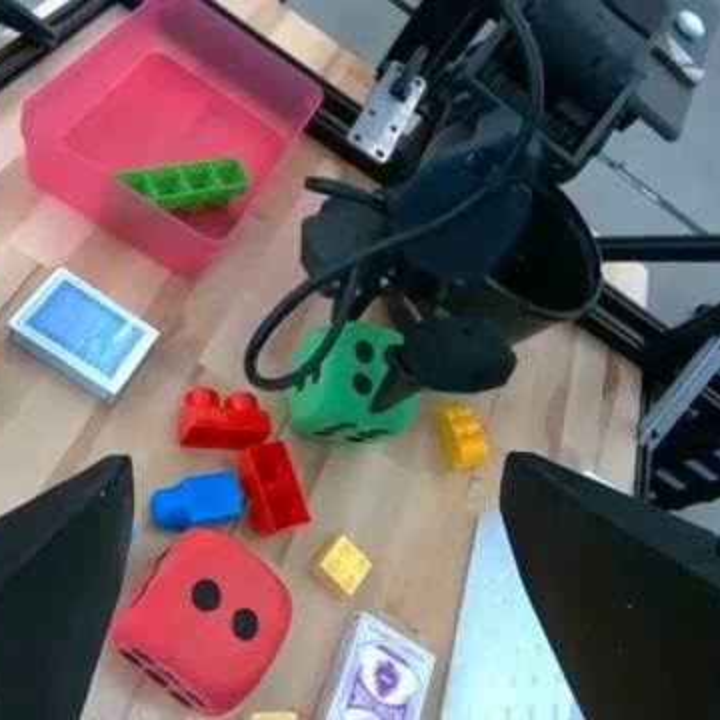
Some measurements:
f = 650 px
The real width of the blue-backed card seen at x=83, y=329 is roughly 9 cm.
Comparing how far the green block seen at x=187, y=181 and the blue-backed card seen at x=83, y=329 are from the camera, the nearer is the blue-backed card.
